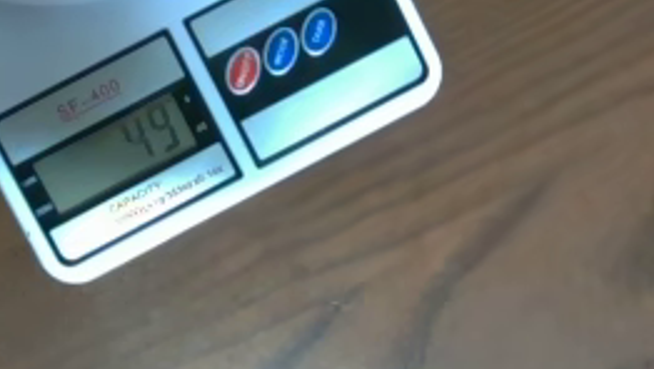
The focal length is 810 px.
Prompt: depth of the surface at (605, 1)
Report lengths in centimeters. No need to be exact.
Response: 32

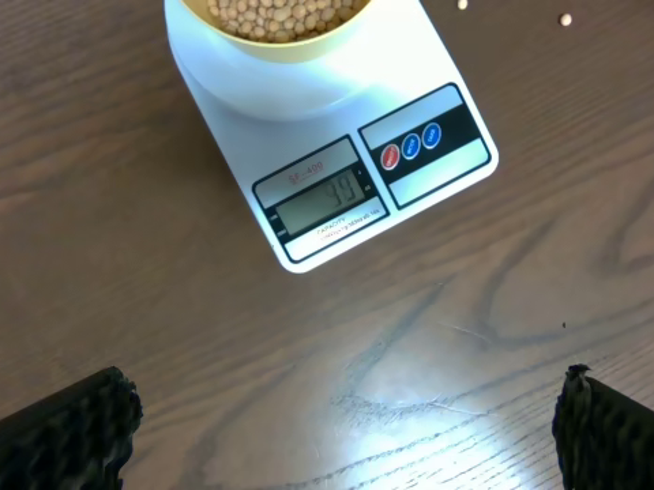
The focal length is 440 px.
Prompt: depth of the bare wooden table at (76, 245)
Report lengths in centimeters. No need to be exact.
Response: 29

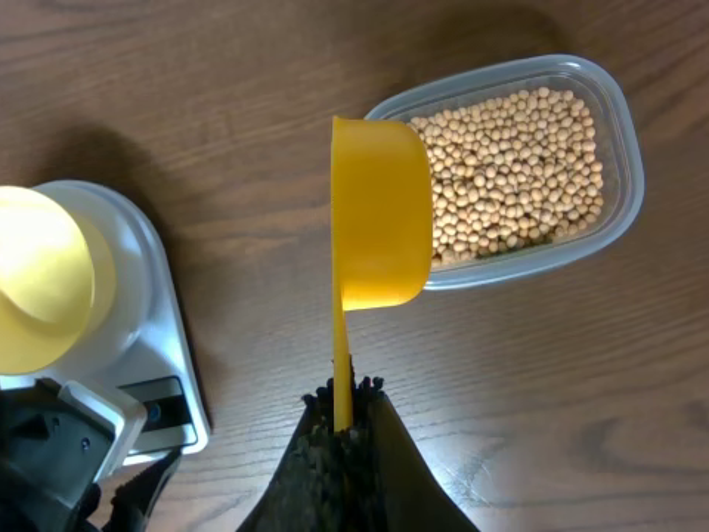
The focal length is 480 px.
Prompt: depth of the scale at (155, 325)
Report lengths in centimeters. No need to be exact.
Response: 34

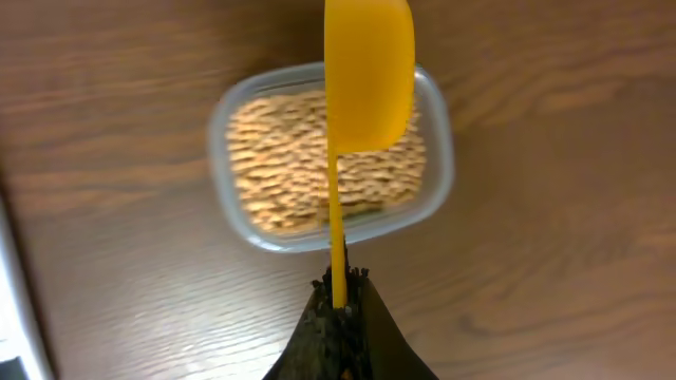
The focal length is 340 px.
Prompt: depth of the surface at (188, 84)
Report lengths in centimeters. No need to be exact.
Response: 27

